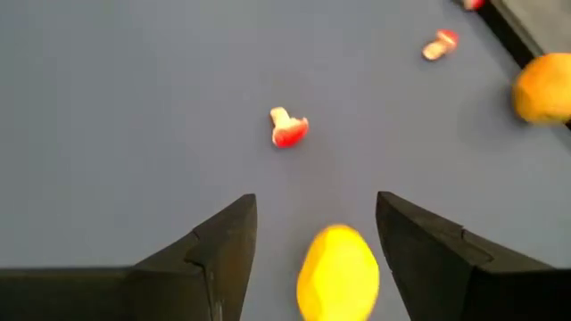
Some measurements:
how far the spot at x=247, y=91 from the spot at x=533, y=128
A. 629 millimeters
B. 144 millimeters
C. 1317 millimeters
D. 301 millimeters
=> D
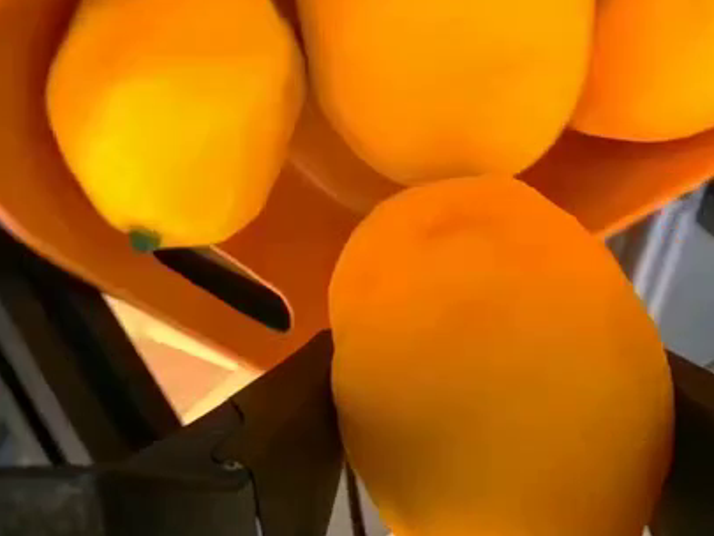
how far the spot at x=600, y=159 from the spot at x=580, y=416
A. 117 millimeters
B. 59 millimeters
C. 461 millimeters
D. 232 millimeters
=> A
